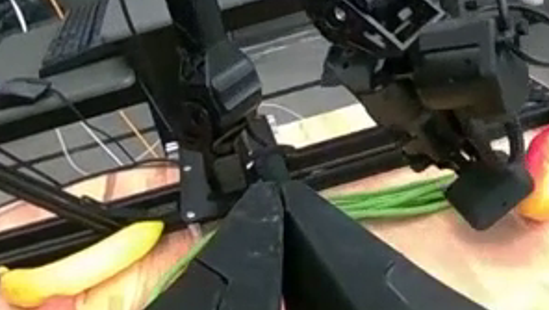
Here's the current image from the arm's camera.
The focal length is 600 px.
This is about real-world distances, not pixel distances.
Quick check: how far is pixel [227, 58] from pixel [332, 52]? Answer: 135 millimeters
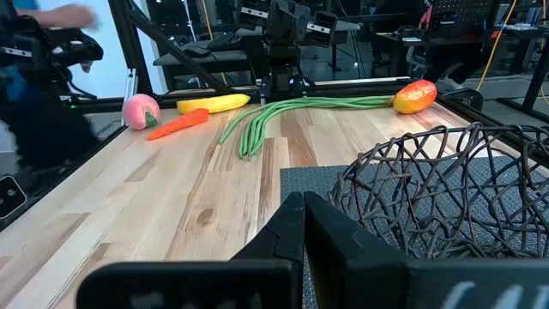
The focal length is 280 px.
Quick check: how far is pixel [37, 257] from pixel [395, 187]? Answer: 430 millimeters
